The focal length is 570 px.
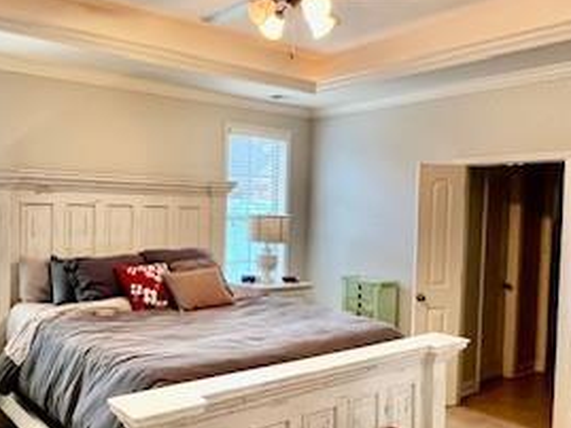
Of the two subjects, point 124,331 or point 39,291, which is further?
point 39,291

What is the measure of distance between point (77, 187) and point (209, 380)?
227 centimetres

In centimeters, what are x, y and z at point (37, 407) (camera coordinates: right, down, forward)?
(-138, 107, 294)

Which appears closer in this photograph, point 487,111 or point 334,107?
point 487,111

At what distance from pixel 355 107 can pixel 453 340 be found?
2942 mm

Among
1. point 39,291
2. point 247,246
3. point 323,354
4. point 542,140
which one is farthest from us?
point 247,246

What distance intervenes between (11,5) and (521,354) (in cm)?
535

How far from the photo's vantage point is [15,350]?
321 centimetres

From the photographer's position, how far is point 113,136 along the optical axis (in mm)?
4367

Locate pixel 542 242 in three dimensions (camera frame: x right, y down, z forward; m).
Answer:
(2.42, 0.29, 6.03)

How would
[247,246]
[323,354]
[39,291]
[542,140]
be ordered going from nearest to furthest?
[323,354] < [39,291] < [542,140] < [247,246]

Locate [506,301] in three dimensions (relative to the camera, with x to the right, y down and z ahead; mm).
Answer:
(1986, 832, 5695)

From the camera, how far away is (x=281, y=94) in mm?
5083

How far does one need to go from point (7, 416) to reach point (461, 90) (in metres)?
4.12

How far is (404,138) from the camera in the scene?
5.19 m

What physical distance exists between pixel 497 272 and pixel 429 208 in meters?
1.34

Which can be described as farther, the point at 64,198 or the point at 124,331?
the point at 64,198

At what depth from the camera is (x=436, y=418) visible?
3.08 m

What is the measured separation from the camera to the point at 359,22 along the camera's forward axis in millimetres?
4181

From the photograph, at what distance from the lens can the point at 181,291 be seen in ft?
12.2

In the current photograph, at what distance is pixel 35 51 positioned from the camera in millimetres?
3679

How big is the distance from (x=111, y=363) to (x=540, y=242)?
4.81m

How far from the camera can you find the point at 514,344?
5.76 meters
